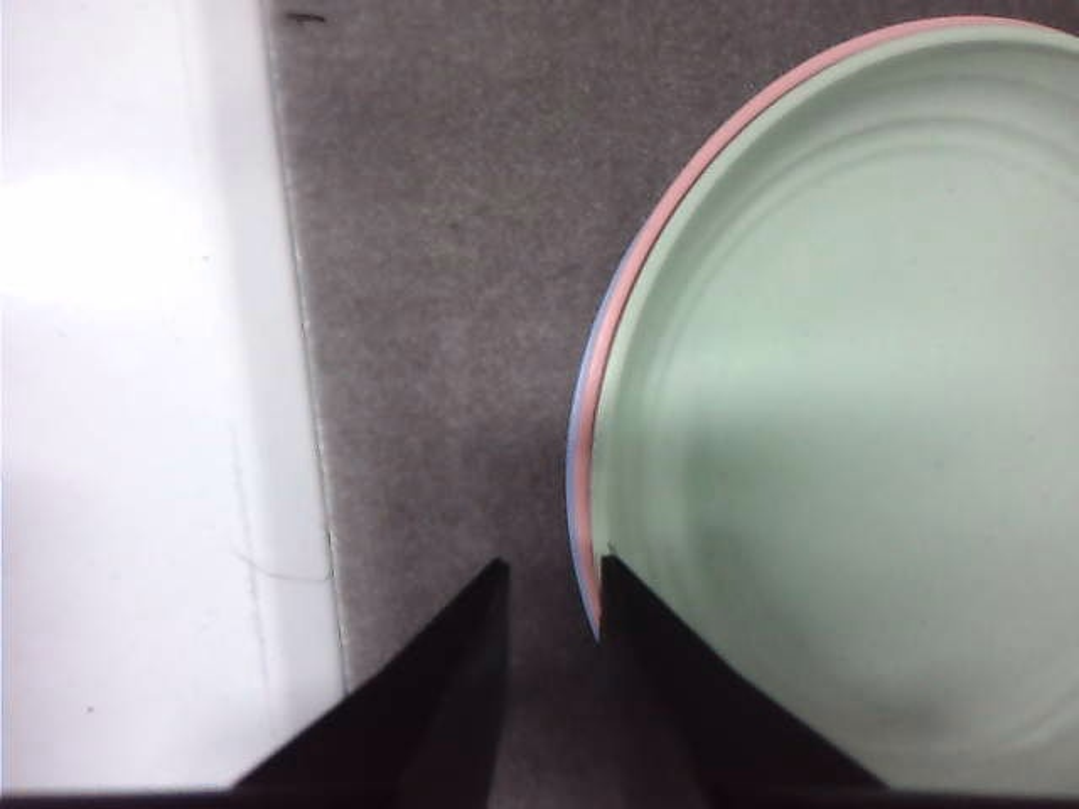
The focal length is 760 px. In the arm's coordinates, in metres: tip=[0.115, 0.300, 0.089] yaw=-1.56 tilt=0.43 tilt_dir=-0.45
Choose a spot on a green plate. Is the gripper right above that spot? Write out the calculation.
Green plate: at (843, 373)
Spot straight below the gripper: (499, 523)
Error right in the picture: about 0.082 m
Error up in the picture: about 0.039 m
Picture right, in the arm's axes = (cos(yaw), sin(yaw)) = (cos(-1.56), sin(-1.56)) = (0.011, -1.000)
Picture up, in the arm's axes = (-sin(yaw), cos(yaw)) = (1.000, 0.011)
Move = error right * picture right + error up * picture up = 0.082 * (0.011, -1.000) + 0.039 * (1.000, 0.011) = (0.040, -0.082) m
Goal = tip + move = (0.115, 0.300) + (0.040, -0.082) = (0.155, 0.218) m
Length of the move = sqrt(0.040^2 + (-0.082)^2) = 0.091 m
Lined up (within 0.02 m)? 0.091 >= 0.02, so no
